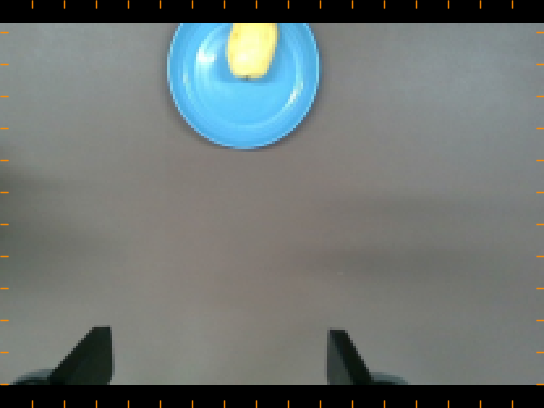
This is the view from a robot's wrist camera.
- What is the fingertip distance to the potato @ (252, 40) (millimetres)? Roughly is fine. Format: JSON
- {"estimate_mm": 378}
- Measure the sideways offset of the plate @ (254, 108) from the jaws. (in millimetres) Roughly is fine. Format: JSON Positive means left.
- {"left_mm": -24}
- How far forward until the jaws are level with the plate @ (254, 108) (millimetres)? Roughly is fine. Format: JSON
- {"estimate_mm": 362}
